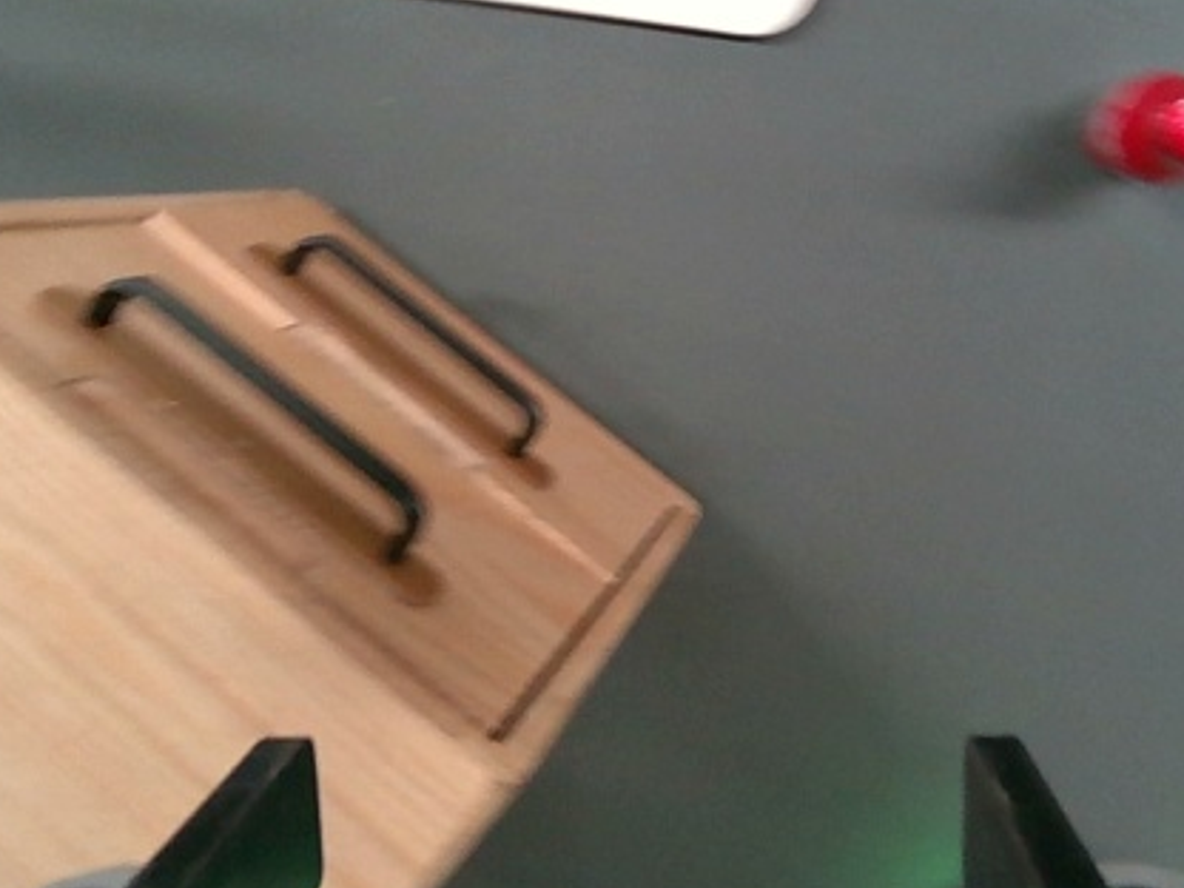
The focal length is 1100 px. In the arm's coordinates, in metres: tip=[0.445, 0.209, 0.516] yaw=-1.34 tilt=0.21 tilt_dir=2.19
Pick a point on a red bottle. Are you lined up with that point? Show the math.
Red bottle: pixel (1162, 129)
Going straight down, the gripper lands at: (856, 285)
Error right in the image ~ 0.145 m
Error up in the image ~ 0.087 m
Image right, in the arm's axes = (cos(yaw), sin(yaw)) = (cos(-1.34), sin(-1.34)) = (0.229, -0.973)
Image up, in the arm's axes = (-sin(yaw), cos(yaw)) = (0.973, 0.229)
Move = error right * image right + error up * image up = 0.145 * (0.229, -0.973) + 0.087 * (0.973, 0.229) = (0.118, -0.121) m
New position = tip + move = (0.445, 0.209) + (0.118, -0.121) = (0.563, 0.088) m
Length of the move = sqrt(0.118**2 + (-0.121)**2) = 0.169 m
Lined up (within 0.02 m)? 0.169 >= 0.02, so no
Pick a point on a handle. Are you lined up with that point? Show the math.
Handle: pixel (132, 291)
Going straight down, the gripper lands at: (856, 285)
Error right in the image ~ -0.279 m
Error up in the image ~ 0.033 m
Image right, in the arm's axes = (cos(yaw), sin(yaw)) = (cos(-1.34), sin(-1.34)) = (0.229, -0.973)
Image up, in the arm's axes = (-sin(yaw), cos(yaw)) = (0.973, 0.229)
Move = error right * image right + error up * image up = -0.279 * (0.229, -0.973) + 0.033 * (0.973, 0.229) = (-0.032, 0.279) m
New position = tip + move = (0.445, 0.209) + (-0.032, 0.279) = (0.413, 0.488) m
Length of the move = sqrt((-0.032)**2 + 0.279**2) = 0.281 m
Lined up (within 0.02 m)? 0.281 >= 0.02, so no
